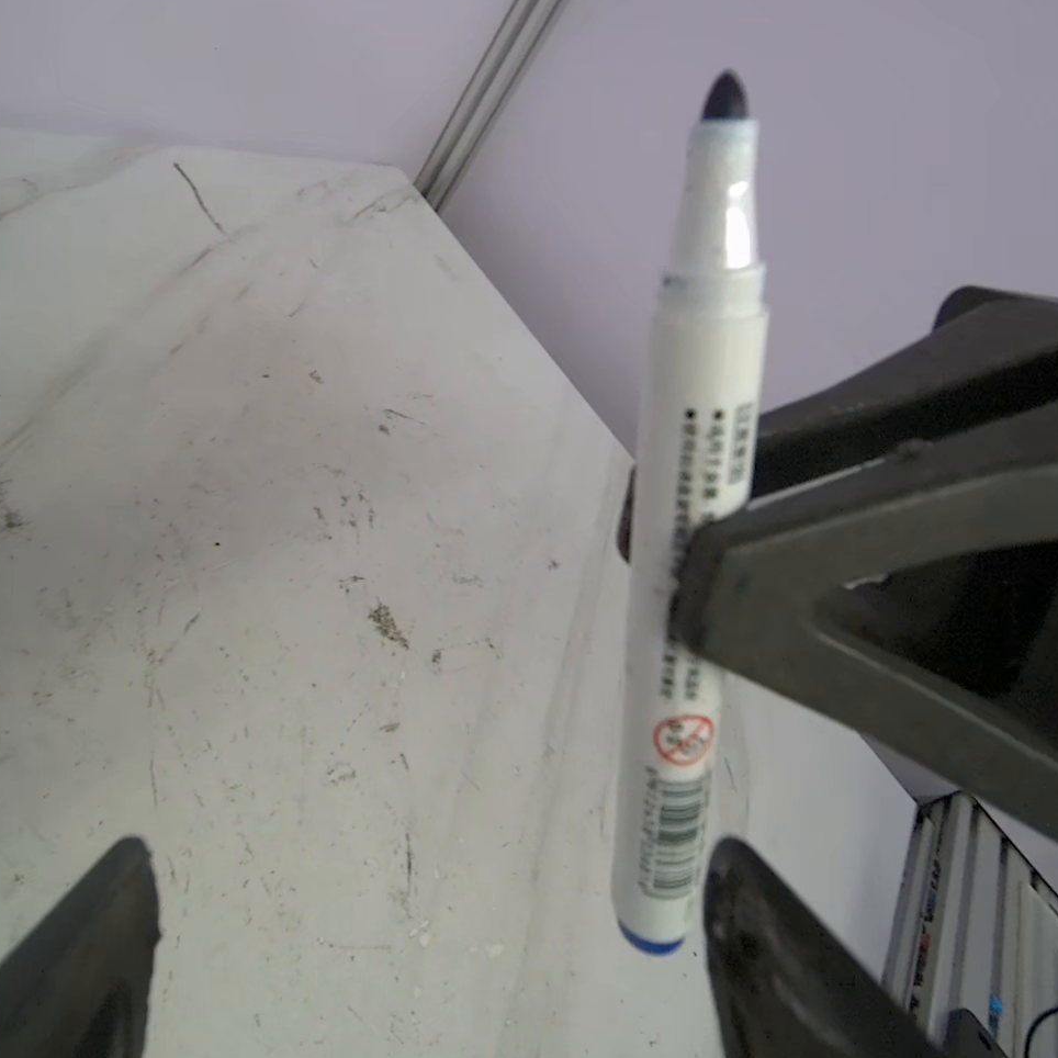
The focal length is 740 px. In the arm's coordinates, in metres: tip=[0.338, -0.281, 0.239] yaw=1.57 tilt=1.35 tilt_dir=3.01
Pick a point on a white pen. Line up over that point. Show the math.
White pen: pixel (695, 437)
Spot straight below the gripper: below the picture
Error right in the picture ~ 0.006 m
Error up in the picture ~ 0.032 m
Picture right, in the arm's axes = (cos(yaw), sin(yaw)) = (cos(1.57), sin(1.57)) = (0.001, 1.000)
Picture up, in the arm's axes = (-sin(yaw), cos(yaw)) = (-1.000, 0.001)
Move = error right * picture right + error up * picture up = 0.006 * (0.001, 1.000) + 0.032 * (-1.000, 0.001) = (-0.032, 0.006) m
Goal = tip + move = (0.338, -0.281) + (-0.032, 0.006) = (0.306, -0.275) m
Distance to move = sqrt((-0.032)**2 + 0.006**2) = 0.033 m
Lined up already (within 0.02 m)? 0.033 >= 0.02, so no
